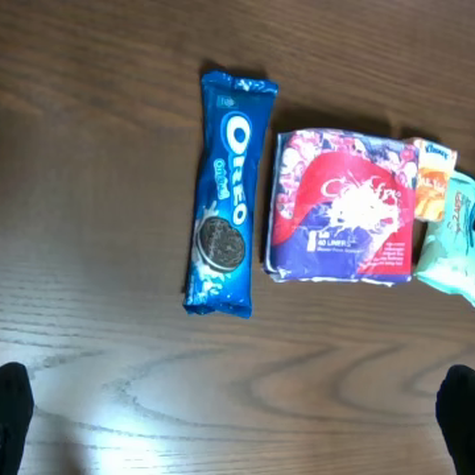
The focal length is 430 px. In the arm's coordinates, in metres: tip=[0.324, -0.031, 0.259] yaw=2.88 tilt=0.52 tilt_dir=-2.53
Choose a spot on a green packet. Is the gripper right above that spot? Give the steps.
Green packet: at (453, 261)
Spot straight below the gripper: (116, 256)
Error right in the picture ≈ 0.314 m
Error up in the picture ≈ -0.008 m
Picture right, in the arm's axes = (cos(yaw), sin(yaw)) = (cos(2.88), sin(2.88)) = (-0.966, 0.259)
Picture up, in the arm's axes = (-sin(yaw), cos(yaw)) = (-0.259, -0.966)
Move = error right × picture right + error up × picture up = 0.314 × (-0.966, 0.259) + (-0.008) × (-0.259, -0.966) = (-0.301, 0.089) m
New position = tip + move = (0.324, -0.031) + (-0.301, 0.089) = (0.023, 0.058) m
Distance to move = √((-0.301)² + 0.089²) = 0.314 m
Lined up (within 0.02 m)? 0.314 ≥ 0.02, so no
